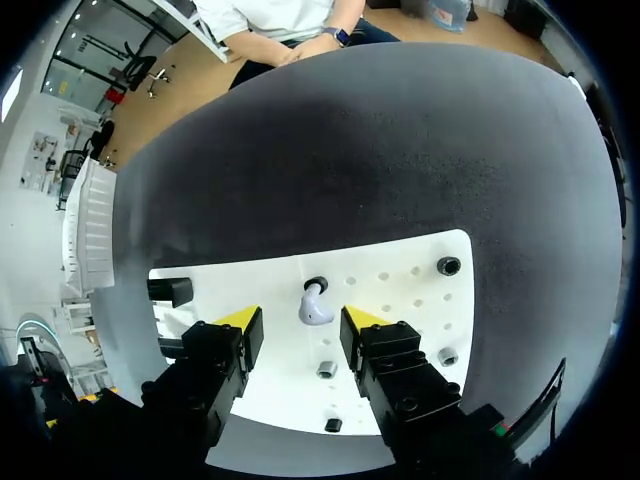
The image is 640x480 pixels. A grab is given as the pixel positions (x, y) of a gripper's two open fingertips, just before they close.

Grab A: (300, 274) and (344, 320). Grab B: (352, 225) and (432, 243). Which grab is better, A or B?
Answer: A

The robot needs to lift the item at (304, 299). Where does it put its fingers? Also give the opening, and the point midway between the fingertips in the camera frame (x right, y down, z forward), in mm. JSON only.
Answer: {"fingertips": [[294, 266], [349, 327]], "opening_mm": 50, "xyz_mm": [8, 38, 121]}

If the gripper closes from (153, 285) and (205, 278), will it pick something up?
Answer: Yes

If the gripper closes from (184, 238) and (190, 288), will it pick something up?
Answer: No

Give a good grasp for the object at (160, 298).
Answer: [[172, 265], [178, 311]]

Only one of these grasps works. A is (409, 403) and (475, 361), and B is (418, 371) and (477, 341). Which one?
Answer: B

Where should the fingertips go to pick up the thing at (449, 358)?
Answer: [[432, 370], [464, 342]]

